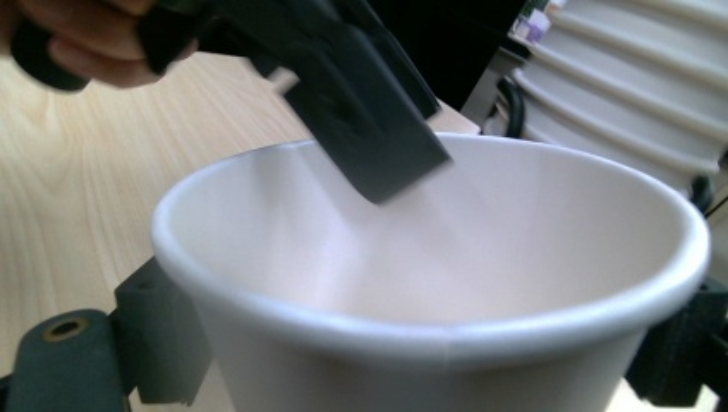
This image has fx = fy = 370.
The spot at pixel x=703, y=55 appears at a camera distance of 114 mm.
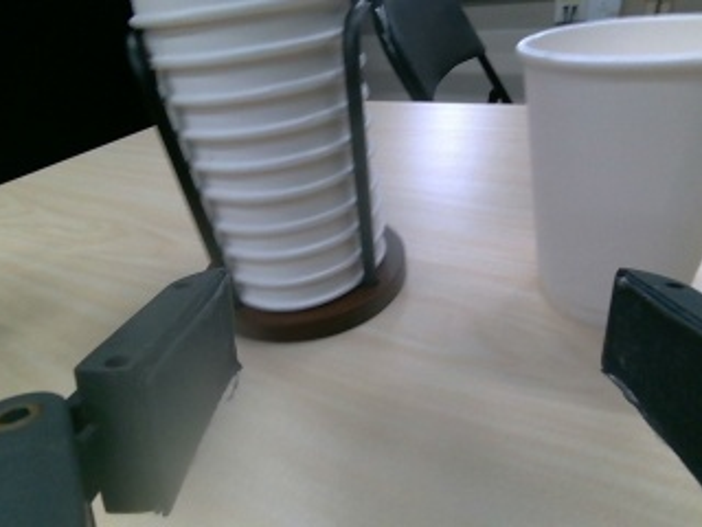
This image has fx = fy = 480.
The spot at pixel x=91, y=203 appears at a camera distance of 402 mm.
